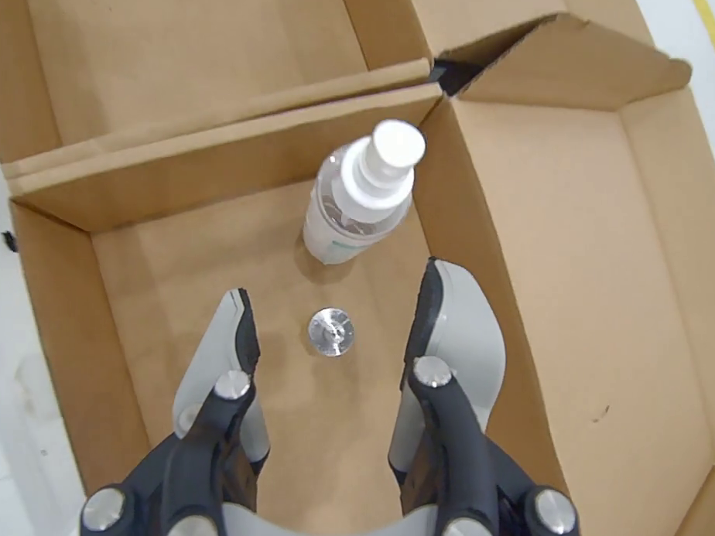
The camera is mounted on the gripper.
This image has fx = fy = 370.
Pushing the white cap at [361, 197] to the small round silver metal disc moves it, in depth from the camera, farther
In this shot, the vertical image direction of the white cap at [361, 197] with respect to the small round silver metal disc is up.
